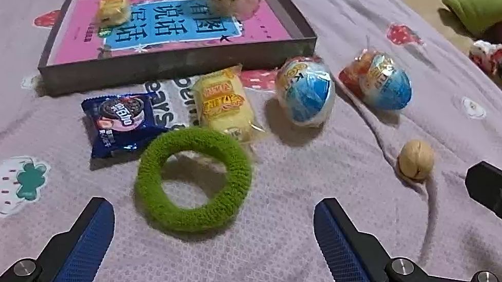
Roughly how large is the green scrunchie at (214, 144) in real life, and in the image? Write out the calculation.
True span ≈ 7.1 cm
Edges: (183, 231), (204, 128)
Apparent span = sqrt((204 - 183)^2 + (231 - 128)^2) = 105 px
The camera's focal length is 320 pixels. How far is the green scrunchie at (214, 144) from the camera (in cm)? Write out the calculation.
Distance = focal length * true span / apparent span = 320 * 7.1 / 105 = 21.6 cm
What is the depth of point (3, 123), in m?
0.26
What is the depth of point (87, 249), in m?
0.09
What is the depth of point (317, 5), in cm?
44.9
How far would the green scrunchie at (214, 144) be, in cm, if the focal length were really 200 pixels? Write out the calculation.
Distance = focal length * true span / apparent span = 200 * 7.1 / 105 = 13.5 cm
